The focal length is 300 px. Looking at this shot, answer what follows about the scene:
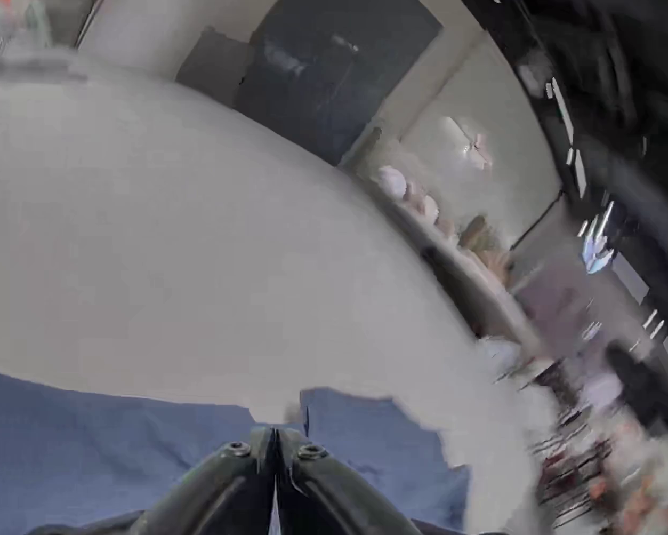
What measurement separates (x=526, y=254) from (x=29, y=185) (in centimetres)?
703.7

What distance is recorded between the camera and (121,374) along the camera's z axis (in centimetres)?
14.9

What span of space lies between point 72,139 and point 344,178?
1.165 m

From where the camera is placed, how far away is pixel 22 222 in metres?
0.160

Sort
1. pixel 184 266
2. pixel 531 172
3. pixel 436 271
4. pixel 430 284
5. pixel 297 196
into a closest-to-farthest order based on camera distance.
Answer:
pixel 184 266, pixel 297 196, pixel 430 284, pixel 436 271, pixel 531 172

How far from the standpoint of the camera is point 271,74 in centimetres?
236.9

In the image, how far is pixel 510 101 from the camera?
10.761 feet

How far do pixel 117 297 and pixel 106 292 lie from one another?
1.0 cm

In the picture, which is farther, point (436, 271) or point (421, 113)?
point (421, 113)

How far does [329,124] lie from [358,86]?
0.498 metres

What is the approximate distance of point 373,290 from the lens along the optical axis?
54.5 cm

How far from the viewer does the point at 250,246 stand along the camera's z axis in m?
0.373

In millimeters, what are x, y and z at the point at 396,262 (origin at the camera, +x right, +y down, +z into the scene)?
(173, -17, 828)

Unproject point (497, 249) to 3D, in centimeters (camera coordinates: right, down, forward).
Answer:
(294.2, -38.5, 501.3)

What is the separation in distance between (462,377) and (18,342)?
2.225ft

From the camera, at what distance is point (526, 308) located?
20.745 ft

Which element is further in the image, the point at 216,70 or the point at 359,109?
the point at 359,109

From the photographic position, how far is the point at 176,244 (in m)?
0.280

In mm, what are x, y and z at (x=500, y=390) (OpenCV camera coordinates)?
(503, 339, 767)

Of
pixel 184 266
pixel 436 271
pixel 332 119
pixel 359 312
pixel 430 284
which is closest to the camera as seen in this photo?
pixel 184 266

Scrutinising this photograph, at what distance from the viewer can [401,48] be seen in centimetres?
255.4

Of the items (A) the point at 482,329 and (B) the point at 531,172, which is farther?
(B) the point at 531,172

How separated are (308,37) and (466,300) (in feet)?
8.213
